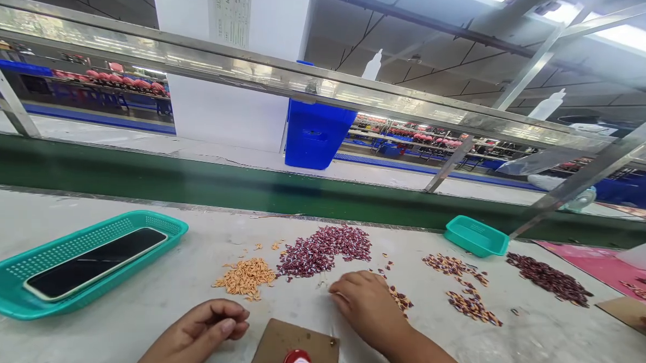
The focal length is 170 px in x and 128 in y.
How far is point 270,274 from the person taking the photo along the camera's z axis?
35.2 cm

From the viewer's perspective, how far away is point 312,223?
21.12 inches

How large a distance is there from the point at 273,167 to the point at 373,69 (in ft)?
2.25

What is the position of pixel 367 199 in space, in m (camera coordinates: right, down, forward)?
(0.210, 0.116, 0.852)

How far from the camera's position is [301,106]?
0.82 metres

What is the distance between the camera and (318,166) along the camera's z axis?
1.06 metres

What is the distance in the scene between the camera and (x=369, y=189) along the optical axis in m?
0.92

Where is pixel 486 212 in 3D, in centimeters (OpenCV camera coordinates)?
(88.5, 22.2, 101.7)

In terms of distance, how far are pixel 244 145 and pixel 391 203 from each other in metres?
1.05

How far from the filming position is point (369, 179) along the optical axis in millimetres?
1086

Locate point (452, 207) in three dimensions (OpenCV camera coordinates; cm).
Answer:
(68.3, 18.5, 97.6)

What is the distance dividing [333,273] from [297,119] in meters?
0.83

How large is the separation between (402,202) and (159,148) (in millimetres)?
1307

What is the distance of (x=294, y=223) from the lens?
516 mm

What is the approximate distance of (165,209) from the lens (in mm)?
451

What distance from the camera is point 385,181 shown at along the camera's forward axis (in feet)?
3.69
